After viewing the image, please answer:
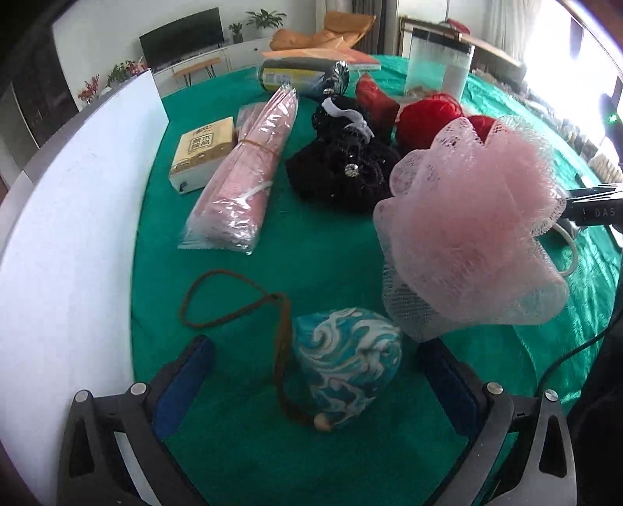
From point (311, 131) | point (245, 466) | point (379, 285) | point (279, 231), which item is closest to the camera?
point (245, 466)

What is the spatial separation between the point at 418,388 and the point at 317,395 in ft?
0.175

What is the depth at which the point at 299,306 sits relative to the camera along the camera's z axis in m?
0.124

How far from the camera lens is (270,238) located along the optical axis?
0.147 meters

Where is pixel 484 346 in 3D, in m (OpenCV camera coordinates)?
(0.098, 0.046, 0.108)

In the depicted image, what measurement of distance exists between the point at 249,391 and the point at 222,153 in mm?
162

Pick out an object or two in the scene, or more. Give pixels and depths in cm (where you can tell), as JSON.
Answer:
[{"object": "pink loofah", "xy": [475, 234]}, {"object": "blue pouch", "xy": [346, 374], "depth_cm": 7.7}]

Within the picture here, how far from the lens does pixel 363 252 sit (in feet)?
0.456

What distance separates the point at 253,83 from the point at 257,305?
1.272 feet

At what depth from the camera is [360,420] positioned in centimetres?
9.5

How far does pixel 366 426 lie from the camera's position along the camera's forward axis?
0.093m

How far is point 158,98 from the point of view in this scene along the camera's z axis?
8.64 inches

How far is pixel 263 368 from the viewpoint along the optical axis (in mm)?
108

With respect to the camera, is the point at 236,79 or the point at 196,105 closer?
the point at 196,105

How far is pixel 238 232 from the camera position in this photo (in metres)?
0.122

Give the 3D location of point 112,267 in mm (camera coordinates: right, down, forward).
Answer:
(-130, 0, 114)

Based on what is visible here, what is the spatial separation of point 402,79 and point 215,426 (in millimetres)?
528

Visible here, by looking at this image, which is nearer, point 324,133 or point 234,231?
point 234,231
